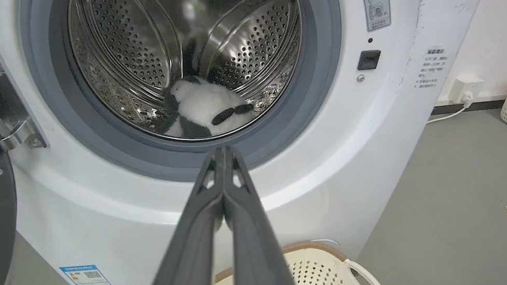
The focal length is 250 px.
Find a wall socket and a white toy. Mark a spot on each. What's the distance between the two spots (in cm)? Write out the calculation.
Wall socket: at (466, 83), depth: about 88.9 cm
White toy: at (214, 111), depth: about 50.1 cm
Offset across the image: about 92.7 cm
Depth offset = 88.9 - 50.1 = 38.8 cm
Straight-line distance = sqrt(offset across the image^2 + depth offset^2) = sqrt(92.7^2 + 38.8^2) = 100.5 cm
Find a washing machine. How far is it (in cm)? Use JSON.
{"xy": [64, 38], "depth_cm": 28.4}
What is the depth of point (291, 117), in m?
0.33
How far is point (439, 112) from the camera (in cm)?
97.9
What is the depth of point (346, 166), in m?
0.36
